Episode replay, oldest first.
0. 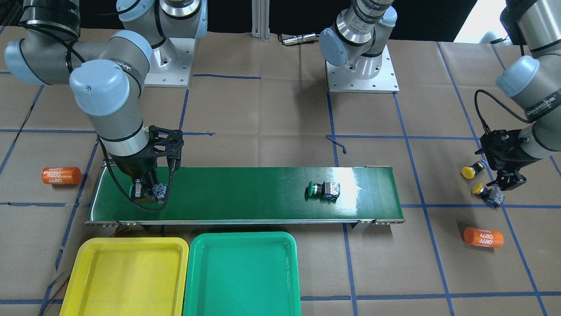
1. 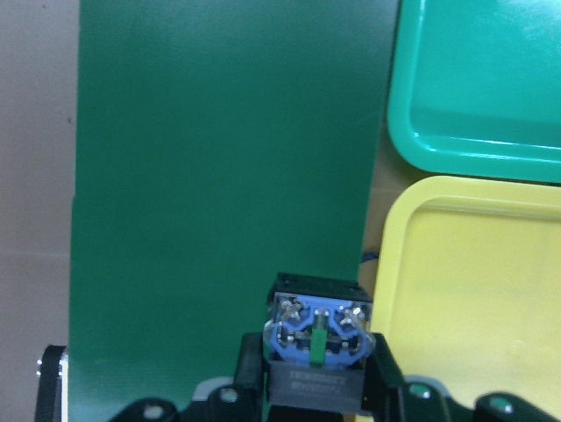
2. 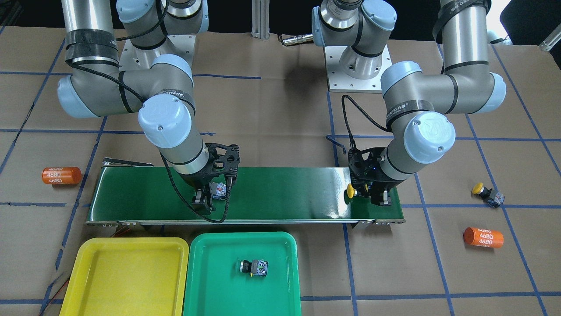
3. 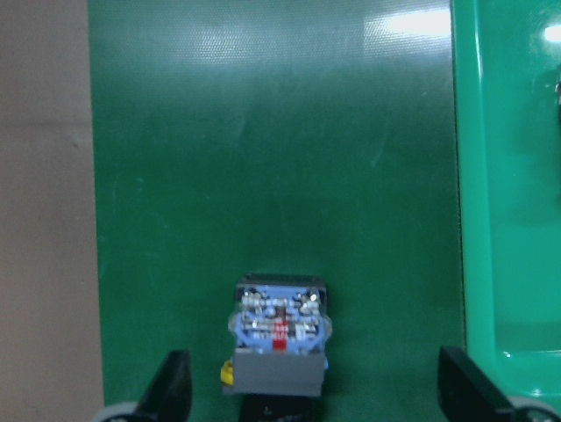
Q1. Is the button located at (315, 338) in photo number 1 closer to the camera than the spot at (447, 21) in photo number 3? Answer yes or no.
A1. Yes

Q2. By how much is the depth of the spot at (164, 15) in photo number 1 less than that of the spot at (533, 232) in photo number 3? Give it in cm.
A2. 4.5

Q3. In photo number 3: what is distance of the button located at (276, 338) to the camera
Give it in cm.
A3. 14.1

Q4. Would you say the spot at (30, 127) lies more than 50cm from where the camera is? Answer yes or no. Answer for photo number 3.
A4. No

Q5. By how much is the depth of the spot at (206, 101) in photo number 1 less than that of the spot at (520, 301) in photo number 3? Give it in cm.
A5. 3.7

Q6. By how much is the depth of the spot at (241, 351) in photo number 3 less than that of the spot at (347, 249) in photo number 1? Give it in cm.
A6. 7.6

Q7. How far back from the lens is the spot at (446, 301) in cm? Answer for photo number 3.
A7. 16.4

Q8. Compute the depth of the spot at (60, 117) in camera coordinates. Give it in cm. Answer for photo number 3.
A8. 23.9

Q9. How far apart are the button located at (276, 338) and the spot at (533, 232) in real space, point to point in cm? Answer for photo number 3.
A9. 17.3

